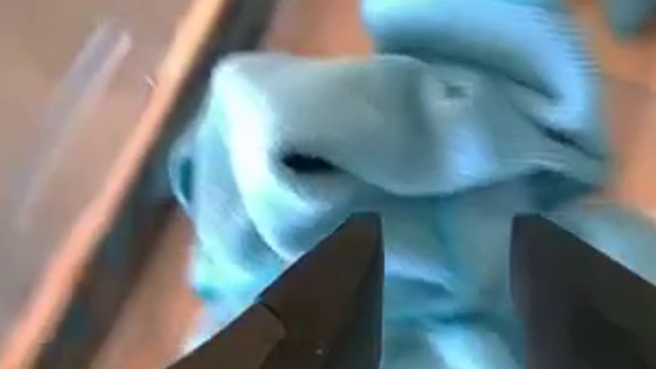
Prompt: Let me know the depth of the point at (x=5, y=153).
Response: 139.2 centimeters, roughly.

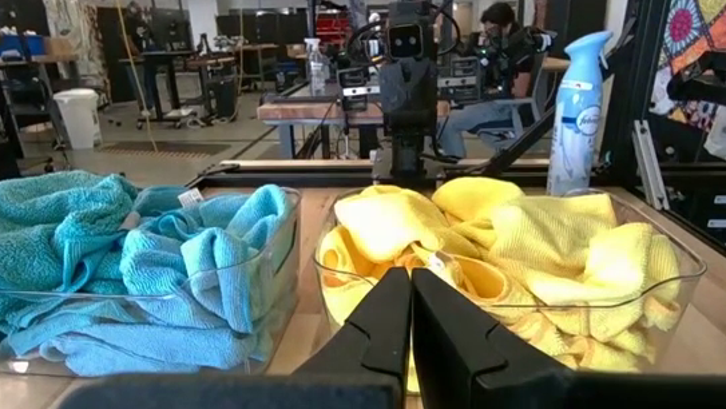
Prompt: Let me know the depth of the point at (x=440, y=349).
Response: 7.4 centimeters, roughly.

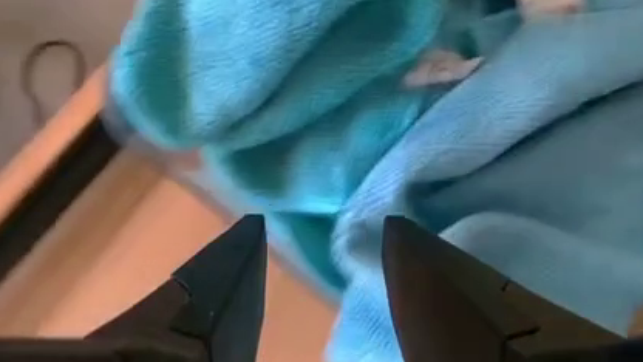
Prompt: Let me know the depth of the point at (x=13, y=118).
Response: 109.2 centimeters, roughly.

